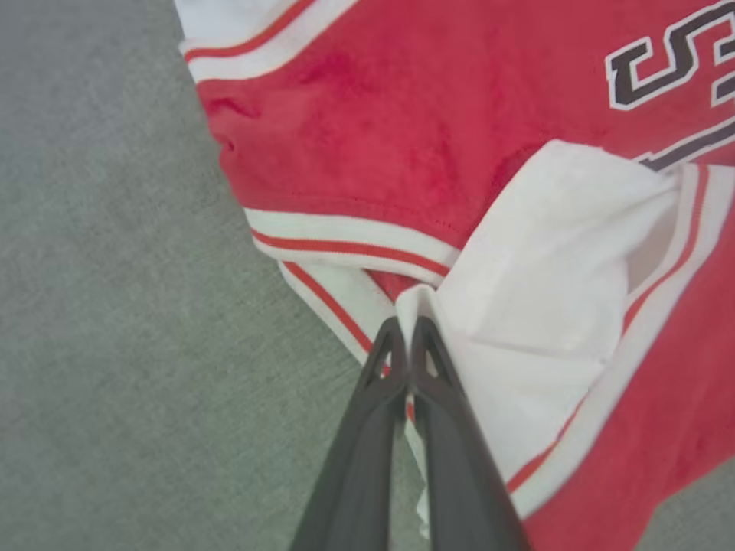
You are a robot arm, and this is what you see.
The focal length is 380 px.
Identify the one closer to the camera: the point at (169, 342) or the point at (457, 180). The point at (457, 180).
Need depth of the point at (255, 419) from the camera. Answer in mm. 163 mm.
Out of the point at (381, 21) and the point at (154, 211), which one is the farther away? The point at (154, 211).
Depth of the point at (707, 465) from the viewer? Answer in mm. 135 mm.
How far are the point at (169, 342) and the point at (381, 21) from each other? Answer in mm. 161 mm.
